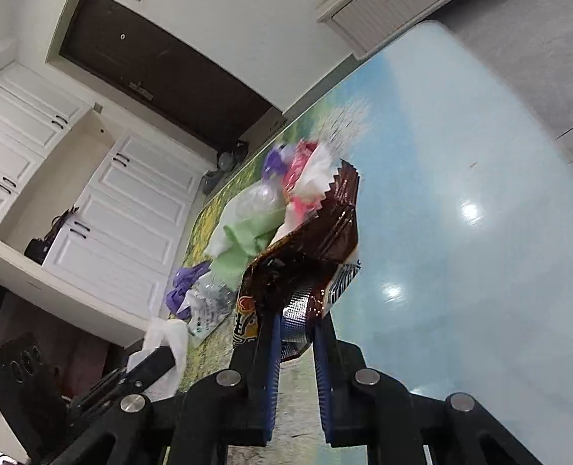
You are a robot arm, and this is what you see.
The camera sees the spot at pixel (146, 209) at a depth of 218 cm.
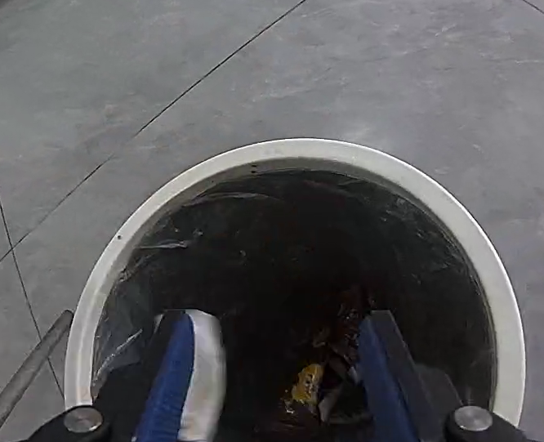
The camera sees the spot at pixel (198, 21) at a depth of 77 cm.
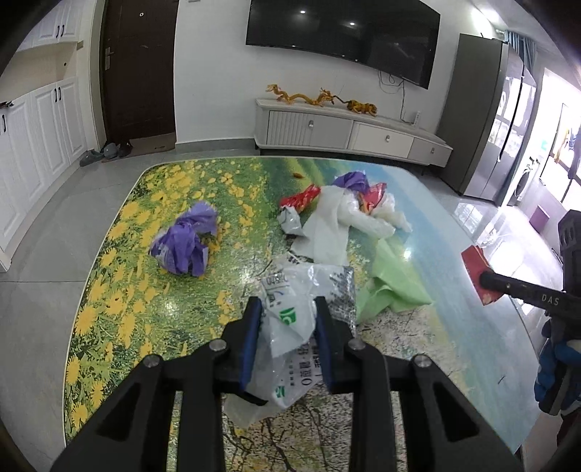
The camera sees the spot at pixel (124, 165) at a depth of 134 cm.
